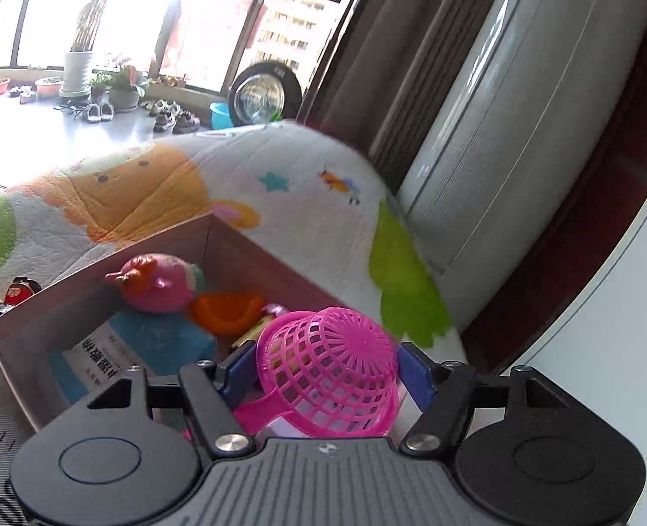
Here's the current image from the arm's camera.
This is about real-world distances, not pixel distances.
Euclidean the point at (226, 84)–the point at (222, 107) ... 0.33 m
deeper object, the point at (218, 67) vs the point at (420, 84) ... the point at (218, 67)
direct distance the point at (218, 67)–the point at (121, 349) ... 2.69 m
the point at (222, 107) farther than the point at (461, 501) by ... 2.04 m
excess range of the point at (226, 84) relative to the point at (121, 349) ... 2.06 m
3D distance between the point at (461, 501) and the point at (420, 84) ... 0.81 m
